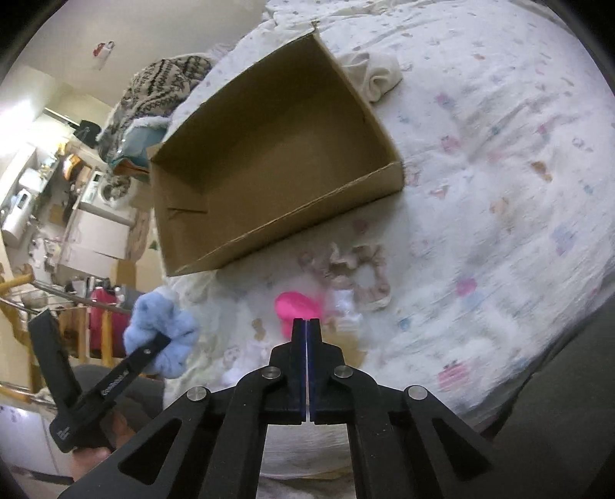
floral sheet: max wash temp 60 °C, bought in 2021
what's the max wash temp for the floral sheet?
The floral sheet's max wash temp is 60 °C.

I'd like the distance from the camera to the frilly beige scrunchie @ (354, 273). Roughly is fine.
22 cm

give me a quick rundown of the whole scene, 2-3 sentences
An open cardboard box sits on a pale sheet with a faded floral print, with a few small items in front of it, including a bright pink one and a beige ruffled ring of fabric. A black gripper reaches in from the bottom, and a second one on the left holds something fluffy and light blue, with a person's hand near it. The background on the left is a cluttered room with shelves and wooden rails.

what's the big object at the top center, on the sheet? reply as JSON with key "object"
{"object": "open cardboard box"}

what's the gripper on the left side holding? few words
a fluffy light blue item

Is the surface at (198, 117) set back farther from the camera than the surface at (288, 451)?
Yes

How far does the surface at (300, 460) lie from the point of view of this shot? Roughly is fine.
17 cm

